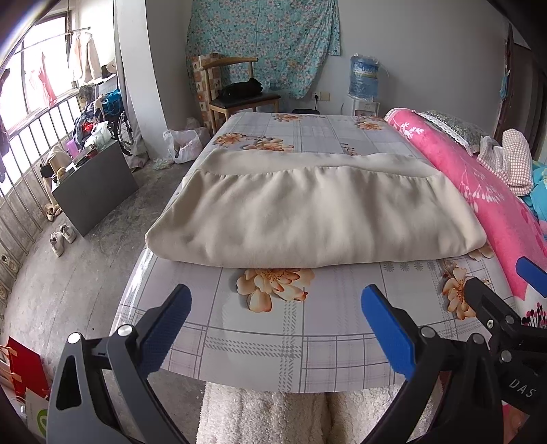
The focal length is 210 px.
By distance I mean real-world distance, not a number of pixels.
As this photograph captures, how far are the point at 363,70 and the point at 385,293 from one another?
5.969 ft

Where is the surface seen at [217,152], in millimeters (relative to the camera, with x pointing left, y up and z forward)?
(110, 155, 392)

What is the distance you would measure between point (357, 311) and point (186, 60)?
2.194 meters

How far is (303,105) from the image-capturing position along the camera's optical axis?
1.720 metres

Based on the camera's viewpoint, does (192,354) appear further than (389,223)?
No

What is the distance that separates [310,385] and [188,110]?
6.663 feet

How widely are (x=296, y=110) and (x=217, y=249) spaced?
1.845m

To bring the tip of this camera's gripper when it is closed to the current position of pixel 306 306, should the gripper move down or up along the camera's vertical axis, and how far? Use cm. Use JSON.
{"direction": "down", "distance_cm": 5.0}

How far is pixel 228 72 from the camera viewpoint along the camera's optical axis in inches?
59.10

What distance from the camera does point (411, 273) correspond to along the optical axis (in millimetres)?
234

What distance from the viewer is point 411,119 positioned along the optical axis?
0.578 meters

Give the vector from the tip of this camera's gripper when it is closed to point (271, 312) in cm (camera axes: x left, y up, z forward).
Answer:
(0.1, -5.5, 8.6)

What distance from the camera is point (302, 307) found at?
218 mm

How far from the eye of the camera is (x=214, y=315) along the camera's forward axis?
215 mm

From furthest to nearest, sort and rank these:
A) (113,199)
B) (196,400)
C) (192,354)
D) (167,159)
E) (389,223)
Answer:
(167,159) > (113,199) > (196,400) > (389,223) > (192,354)

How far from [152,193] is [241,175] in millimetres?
1155

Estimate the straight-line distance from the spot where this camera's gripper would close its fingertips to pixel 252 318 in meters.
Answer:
0.105

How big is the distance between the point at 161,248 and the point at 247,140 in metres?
0.381

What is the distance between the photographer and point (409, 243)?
0.740 ft

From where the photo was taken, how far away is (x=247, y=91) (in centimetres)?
118.8

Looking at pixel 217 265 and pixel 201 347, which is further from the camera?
pixel 217 265

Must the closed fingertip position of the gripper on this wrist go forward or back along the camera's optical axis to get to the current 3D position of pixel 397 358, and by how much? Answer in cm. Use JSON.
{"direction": "back", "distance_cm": 6.8}

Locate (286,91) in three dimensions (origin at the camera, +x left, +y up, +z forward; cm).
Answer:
(-12.5, 126.3, 161.3)

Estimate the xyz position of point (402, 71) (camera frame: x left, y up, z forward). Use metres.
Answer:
(-1.240, 1.525, 1.285)

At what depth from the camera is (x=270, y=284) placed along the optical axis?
0.790ft

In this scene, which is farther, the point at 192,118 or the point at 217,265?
the point at 192,118

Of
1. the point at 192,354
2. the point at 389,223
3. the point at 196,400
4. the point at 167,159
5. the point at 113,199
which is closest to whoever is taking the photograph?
the point at 192,354
